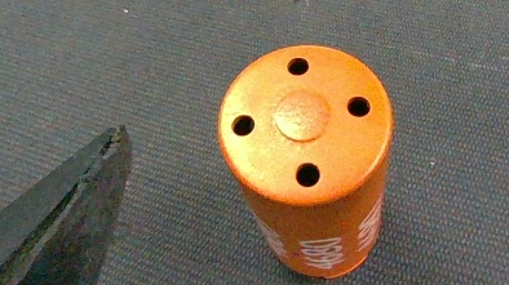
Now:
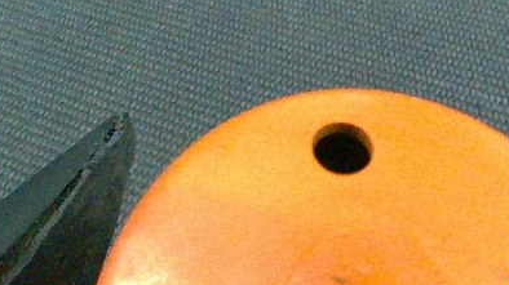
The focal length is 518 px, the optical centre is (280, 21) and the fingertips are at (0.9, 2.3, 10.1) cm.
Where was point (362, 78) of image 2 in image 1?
[344, 45]
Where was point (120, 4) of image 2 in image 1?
[200, 13]
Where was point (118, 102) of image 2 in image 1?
[203, 65]
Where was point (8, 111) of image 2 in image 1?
[141, 72]
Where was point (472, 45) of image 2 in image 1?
[409, 25]
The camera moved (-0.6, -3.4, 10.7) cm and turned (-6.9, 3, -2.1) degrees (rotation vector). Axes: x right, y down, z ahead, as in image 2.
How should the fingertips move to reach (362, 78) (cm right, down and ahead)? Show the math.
In image 1: (344, 45)
Lens distortion: small
Without the rotation = (344, 45) rotated by (6.9, -3, 2.1) degrees = (317, -16)
Shift in y = -16 - 78 = -94 px
Pixels from centre = -16 - 21 = -37 px
Depth = (focal length * move down - pixels from centre * move ahead) / shift = (518 * (-3.4) - (-37) * 10.7) / (-94) = (-1761.2 - (-395.9)) / (-94) = -1365.3 / (-94) = 14.5 cm
Right of the camera = (x - centre x) * depth / focal length = (362 - 280) * 14.5 / 518 = 2.3 cm
Down from the camera = (y - centre y) * depth / focal length = (78 - 21) * 14.5 / 518 = 1.6 cm
From the fingertips = (right, down, depth) - fingertips = (2.3, 1.6, 14.5) - (0.9, 2.3, 10.1) = (1.4, -0.7, 4.4) cm
Between the fingers? no
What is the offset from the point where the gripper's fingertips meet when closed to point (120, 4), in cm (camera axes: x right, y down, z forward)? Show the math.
In image 1: (200, 13)
Lens distortion: small
Without the rotation = (200, 13) rotated by (6.9, -3, 2.1) degrees = (173, -54)
Shift in y = -54 - 4 = -58 px
Pixels from centre = -54 - 21 = -75 px
Depth = (focal length * move down - pixels from centre * move ahead) / shift = (518 * (-3.4) - (-75) * 10.7) / (-58) = (-1761.2 - (-802.5)) / (-58) = -958.7 / (-58) = 16.5 cm
Right of the camera = (x - centre x) * depth / focal length = (120 - 280) * 16.5 / 518 = -5.1 cm
Down from the camera = (y - centre y) * depth / focal length = (4 - 21) * 16.5 / 518 = -0.5 cm
From the fingertips = (right, down, depth) - fingertips = (-5.1, -0.5, 16.5) - (0.9, 2.3, 10.1) = (-6.0, -2.8, 6.4) cm
Between the fingers? no
